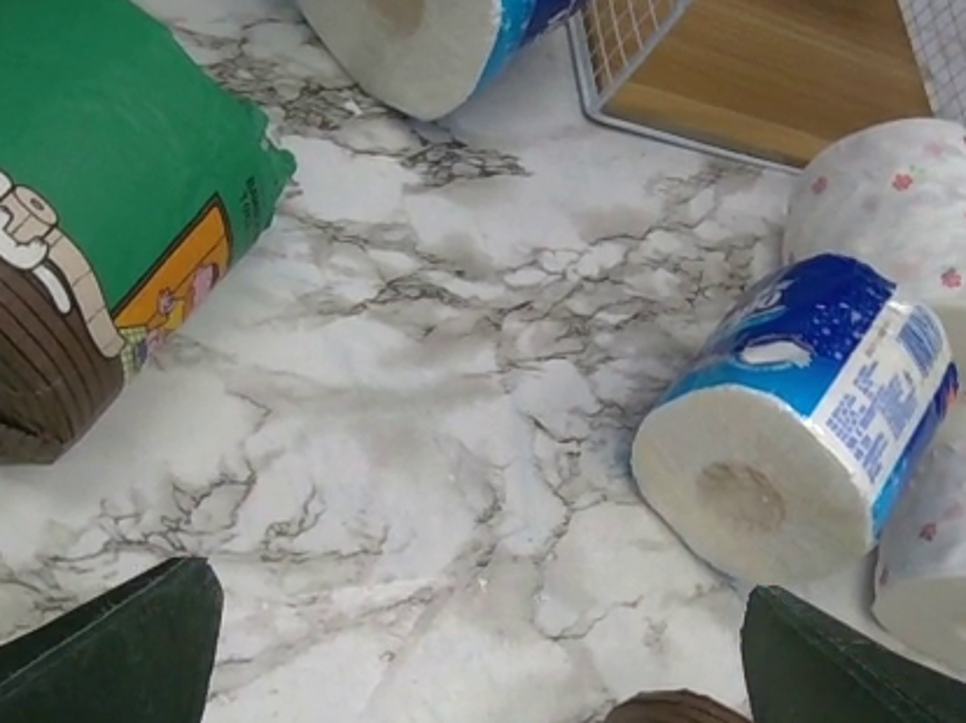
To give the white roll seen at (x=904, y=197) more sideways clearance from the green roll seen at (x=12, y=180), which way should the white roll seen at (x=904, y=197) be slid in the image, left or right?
right
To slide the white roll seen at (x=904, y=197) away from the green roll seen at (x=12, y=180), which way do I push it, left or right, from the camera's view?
right
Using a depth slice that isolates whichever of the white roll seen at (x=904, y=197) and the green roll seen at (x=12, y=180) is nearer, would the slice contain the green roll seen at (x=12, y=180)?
yes
